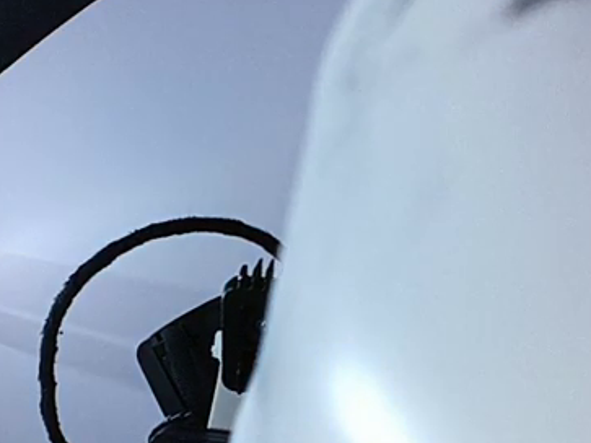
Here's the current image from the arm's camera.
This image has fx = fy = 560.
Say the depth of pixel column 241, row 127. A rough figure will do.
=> 65 centimeters
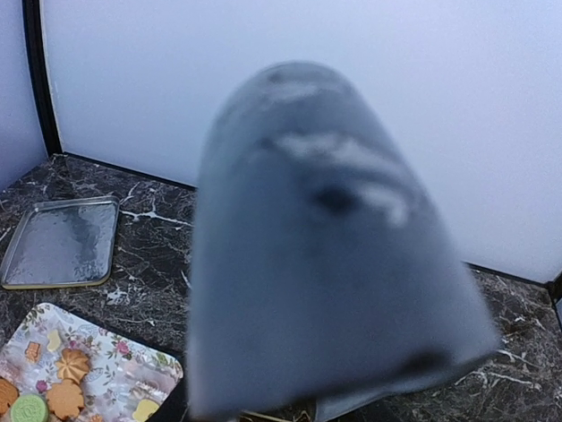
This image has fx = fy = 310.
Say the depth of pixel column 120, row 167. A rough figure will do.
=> 56 centimeters
